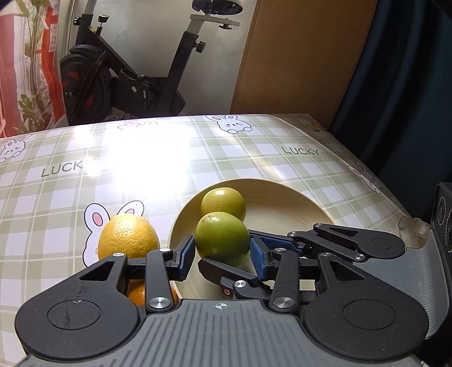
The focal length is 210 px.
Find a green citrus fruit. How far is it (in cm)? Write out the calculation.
Pixel: (222, 237)
Endpoints: (216, 260), (229, 214)
Apparent span = √((229 − 216)² + (260 − 214)²) = 48 px
Actual span ≈ 3.4 cm
Distance = focal length × actual span ÷ apparent span = 210 × 3.4 ÷ 48 = 14.9 cm
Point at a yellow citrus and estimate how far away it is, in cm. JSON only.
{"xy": [127, 233], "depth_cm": 14.5}
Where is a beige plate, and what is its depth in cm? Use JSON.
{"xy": [276, 209], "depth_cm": 25.3}
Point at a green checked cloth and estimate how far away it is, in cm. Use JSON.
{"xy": [65, 180], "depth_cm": 22.8}
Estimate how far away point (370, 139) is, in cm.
45.4
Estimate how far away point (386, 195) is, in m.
0.343
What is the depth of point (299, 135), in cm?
42.5
